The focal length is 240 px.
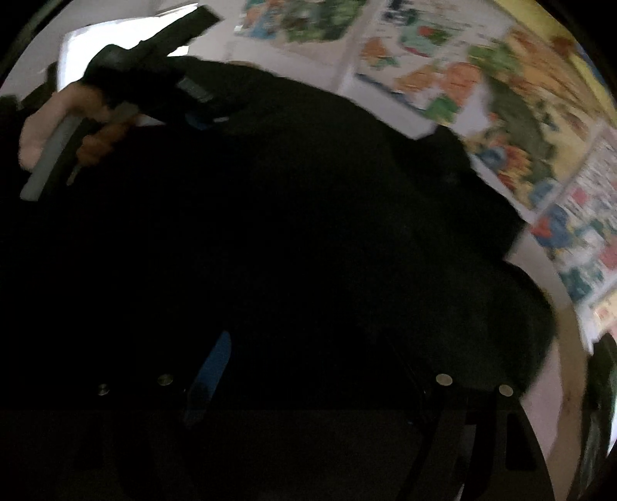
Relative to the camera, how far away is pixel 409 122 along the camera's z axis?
42.3 centimetres

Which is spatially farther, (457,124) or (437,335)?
(457,124)

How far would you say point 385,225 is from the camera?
0.755 feet

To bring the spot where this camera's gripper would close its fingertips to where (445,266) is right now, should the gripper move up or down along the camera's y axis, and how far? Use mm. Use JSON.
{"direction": "up", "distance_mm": 36}

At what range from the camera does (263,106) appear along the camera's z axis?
0.270m

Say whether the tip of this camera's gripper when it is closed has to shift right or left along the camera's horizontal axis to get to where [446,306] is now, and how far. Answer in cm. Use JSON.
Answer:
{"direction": "right", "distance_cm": 13.6}

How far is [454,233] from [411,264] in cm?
10.1

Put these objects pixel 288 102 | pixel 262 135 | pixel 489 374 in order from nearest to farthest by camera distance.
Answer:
pixel 489 374 → pixel 262 135 → pixel 288 102

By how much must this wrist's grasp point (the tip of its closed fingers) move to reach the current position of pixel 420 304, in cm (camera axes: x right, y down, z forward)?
(10.3, -0.1, 6.4)

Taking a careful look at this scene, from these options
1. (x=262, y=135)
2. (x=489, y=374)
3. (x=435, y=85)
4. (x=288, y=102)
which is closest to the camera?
(x=489, y=374)

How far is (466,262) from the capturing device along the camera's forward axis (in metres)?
0.234

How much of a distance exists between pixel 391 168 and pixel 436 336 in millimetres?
216

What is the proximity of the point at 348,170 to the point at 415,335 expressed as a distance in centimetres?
19.2

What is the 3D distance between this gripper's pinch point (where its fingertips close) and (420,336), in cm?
10.9

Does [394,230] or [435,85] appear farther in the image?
[435,85]

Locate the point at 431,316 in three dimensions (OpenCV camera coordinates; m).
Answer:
(0.114, 0.046, 0.190)

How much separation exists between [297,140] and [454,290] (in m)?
0.247

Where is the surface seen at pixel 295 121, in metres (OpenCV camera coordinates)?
(-0.014, -0.195, 0.277)

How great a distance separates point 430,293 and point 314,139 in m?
0.225

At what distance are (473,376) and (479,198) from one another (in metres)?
0.242

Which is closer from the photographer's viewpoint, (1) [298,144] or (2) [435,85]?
(1) [298,144]

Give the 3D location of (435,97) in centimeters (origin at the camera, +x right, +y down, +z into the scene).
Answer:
(27.6, -35.6, 34.8)

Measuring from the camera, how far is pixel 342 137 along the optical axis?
0.937ft

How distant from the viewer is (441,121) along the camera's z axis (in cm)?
37.4

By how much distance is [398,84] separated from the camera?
0.381 m

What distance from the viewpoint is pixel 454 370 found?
164 mm

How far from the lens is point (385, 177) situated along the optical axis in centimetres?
26.9
